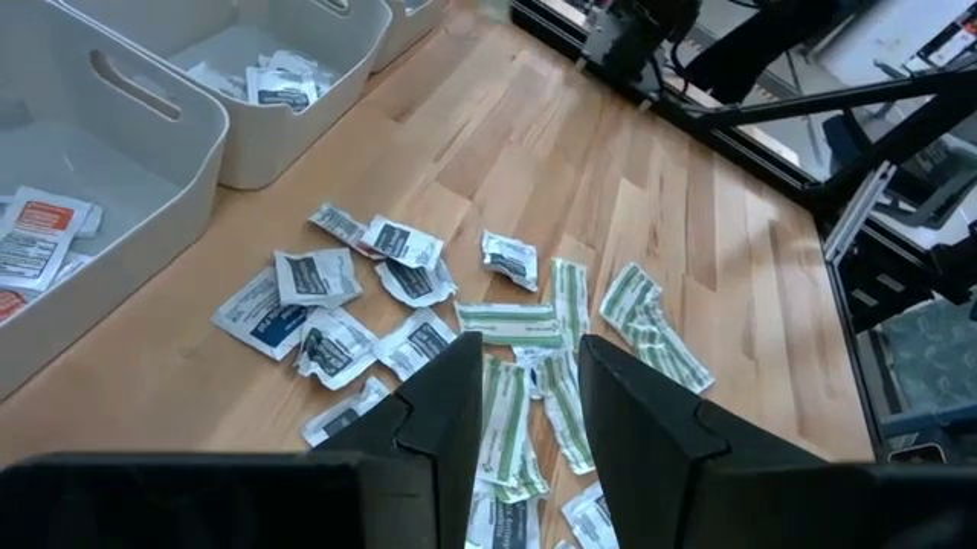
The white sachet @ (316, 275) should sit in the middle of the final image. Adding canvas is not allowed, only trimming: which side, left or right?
Right.
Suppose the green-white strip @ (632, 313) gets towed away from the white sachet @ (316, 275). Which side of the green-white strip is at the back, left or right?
Left.
